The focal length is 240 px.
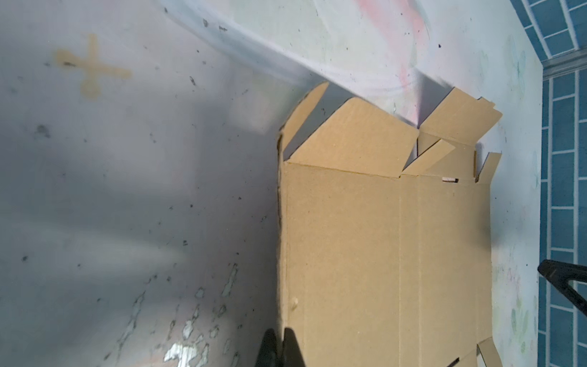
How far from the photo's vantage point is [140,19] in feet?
0.350

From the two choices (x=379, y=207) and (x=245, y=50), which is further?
(x=379, y=207)

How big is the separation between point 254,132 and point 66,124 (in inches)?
3.22

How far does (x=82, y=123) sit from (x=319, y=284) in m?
0.143

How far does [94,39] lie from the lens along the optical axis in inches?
3.78

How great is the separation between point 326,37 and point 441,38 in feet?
0.633

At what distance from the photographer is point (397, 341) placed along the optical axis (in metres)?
0.201

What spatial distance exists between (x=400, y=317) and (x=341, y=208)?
0.373ft

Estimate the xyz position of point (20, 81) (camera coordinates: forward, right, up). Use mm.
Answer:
(82, -97, 34)

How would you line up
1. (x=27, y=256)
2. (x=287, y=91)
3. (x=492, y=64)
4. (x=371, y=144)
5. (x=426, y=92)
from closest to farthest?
(x=27, y=256) → (x=287, y=91) → (x=371, y=144) → (x=426, y=92) → (x=492, y=64)

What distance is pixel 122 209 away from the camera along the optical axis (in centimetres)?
9.7

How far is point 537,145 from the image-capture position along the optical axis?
1.919ft

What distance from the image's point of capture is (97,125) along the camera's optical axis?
0.308 feet

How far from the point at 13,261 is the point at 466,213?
38.5 centimetres

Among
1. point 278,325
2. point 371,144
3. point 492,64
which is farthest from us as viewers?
point 492,64

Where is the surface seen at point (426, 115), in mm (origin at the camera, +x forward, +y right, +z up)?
(266, 137, 65)

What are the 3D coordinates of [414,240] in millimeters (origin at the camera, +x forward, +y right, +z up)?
(227, 110, -50)

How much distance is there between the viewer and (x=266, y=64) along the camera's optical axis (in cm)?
14.6

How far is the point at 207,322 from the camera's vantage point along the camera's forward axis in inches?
4.53

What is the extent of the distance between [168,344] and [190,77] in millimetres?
118

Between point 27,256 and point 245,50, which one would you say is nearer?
point 27,256

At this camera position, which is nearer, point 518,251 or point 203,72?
point 203,72

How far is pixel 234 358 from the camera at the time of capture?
12.2 centimetres
